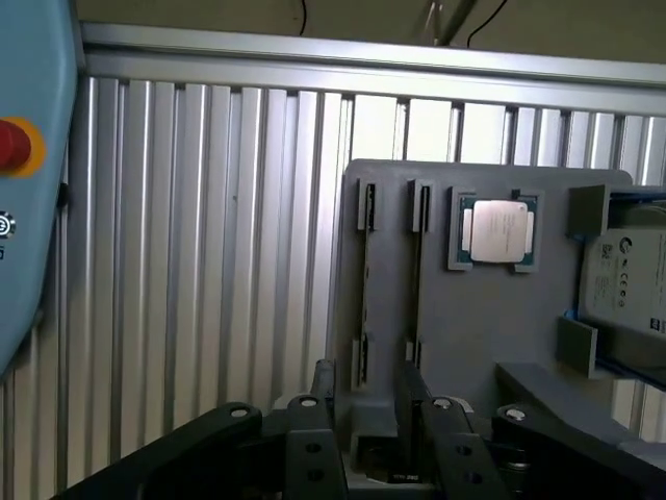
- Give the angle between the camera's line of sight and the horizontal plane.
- 87 degrees
